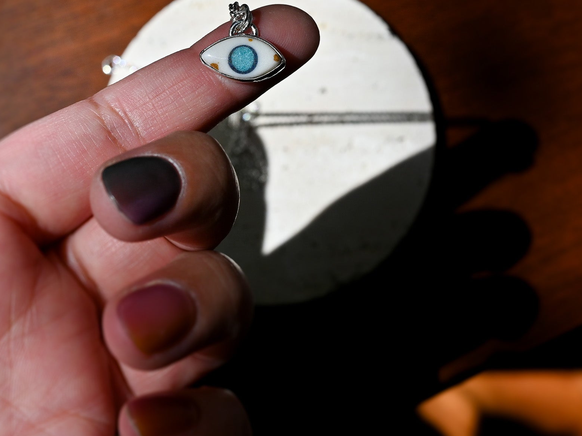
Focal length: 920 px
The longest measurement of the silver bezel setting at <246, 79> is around 19 millimetres.
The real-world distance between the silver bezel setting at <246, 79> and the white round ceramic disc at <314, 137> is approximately 46 millimetres.
